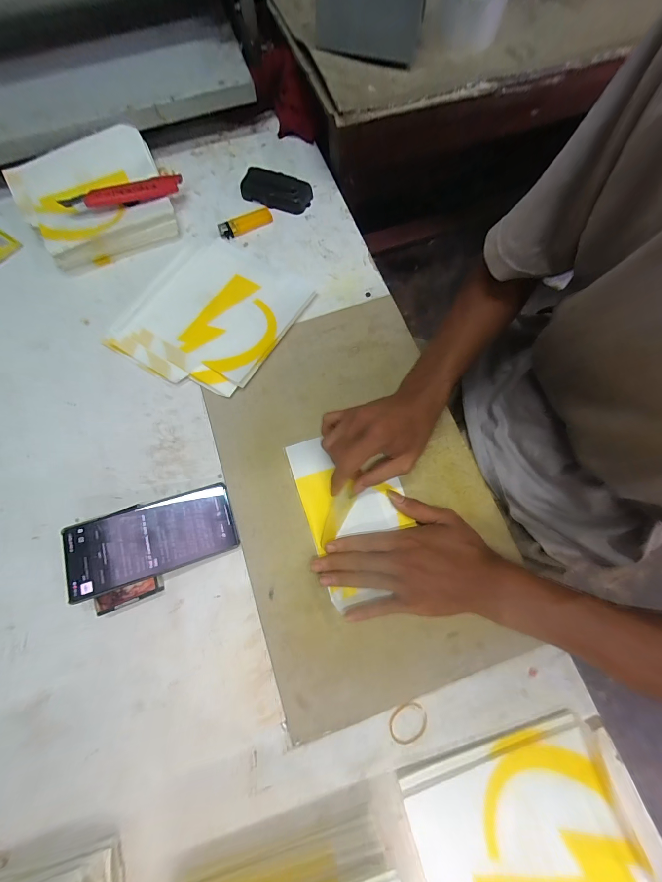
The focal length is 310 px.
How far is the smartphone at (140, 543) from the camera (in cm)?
33.3
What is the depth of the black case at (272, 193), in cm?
47.6
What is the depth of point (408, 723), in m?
0.300
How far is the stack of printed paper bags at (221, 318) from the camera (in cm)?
42.0
